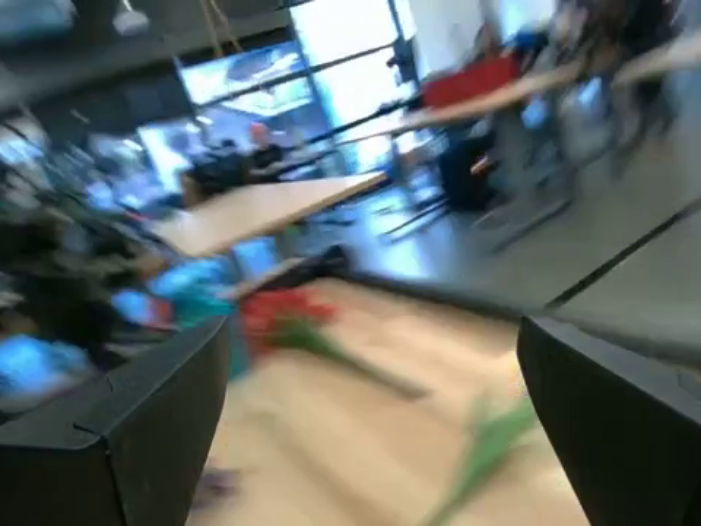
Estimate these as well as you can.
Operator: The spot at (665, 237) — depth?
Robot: approximately 2.35 m
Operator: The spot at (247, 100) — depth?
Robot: approximately 5.00 m
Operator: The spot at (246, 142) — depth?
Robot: approximately 4.51 m
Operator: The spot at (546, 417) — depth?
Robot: approximately 0.10 m
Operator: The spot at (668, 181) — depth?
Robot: approximately 3.00 m
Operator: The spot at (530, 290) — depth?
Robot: approximately 2.33 m
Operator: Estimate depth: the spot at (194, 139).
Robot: approximately 4.86 m
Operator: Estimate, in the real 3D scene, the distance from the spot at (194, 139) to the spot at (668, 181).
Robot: approximately 4.14 m
